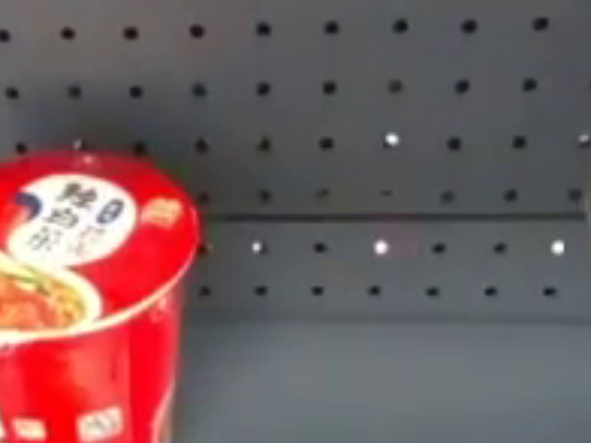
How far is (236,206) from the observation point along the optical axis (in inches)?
16.41

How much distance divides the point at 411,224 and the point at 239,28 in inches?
4.49

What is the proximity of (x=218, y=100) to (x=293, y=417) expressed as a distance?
0.431 ft

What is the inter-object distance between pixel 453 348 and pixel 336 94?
12.9 cm

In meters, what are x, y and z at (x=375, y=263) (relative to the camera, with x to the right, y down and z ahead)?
(0.033, 0.018, 0.436)

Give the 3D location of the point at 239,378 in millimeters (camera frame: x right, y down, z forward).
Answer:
(-24, 66, 421)

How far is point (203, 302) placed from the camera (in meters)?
0.45

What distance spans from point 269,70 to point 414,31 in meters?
0.06

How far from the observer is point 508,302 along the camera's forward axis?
17.71 inches

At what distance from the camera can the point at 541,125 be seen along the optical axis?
15.79 inches

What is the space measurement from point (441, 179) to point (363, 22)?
7.7 centimetres

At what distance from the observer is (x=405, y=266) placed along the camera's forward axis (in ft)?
1.43

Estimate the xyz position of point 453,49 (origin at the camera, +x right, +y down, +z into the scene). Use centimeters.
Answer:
(5.7, -6.4, 38.0)

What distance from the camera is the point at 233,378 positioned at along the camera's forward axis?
42.0cm

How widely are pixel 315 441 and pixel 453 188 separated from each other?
117mm

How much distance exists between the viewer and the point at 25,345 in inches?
11.15

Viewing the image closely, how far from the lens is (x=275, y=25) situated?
0.37 m

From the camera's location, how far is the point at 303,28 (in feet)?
1.22
